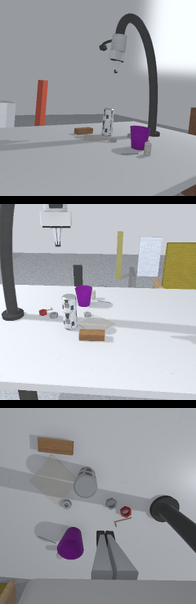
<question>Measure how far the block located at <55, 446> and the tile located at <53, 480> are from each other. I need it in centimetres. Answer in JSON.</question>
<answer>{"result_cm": 10.1}</answer>
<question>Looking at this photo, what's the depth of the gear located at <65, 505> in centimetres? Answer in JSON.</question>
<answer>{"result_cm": 45.3}</answer>
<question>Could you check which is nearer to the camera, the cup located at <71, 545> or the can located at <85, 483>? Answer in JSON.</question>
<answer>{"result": "can"}</answer>
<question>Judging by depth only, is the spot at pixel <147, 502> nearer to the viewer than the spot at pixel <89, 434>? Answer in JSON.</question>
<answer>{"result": false}</answer>
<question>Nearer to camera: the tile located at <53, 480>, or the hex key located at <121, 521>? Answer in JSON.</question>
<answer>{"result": "tile"}</answer>
